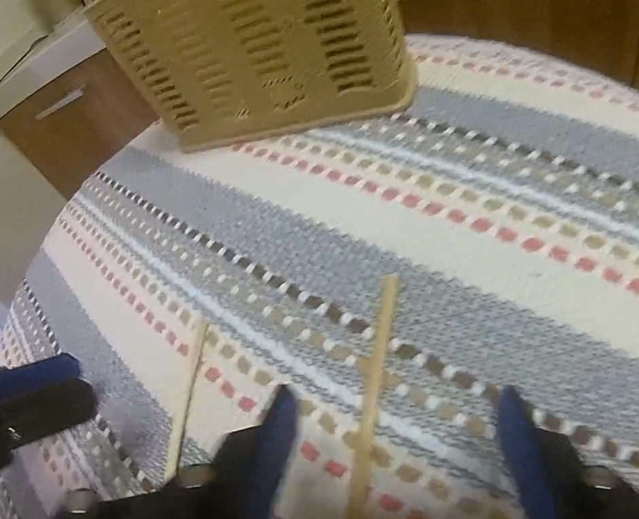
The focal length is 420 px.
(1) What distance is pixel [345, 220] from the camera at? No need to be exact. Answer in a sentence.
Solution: Looking through the camera, pixel [345, 220] is about 21 centimetres away.
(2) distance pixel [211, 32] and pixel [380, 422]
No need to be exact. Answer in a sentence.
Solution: In the real scene, pixel [211, 32] and pixel [380, 422] are separated by 22 centimetres, point to point.
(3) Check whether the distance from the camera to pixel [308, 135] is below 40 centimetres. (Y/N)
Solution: Y
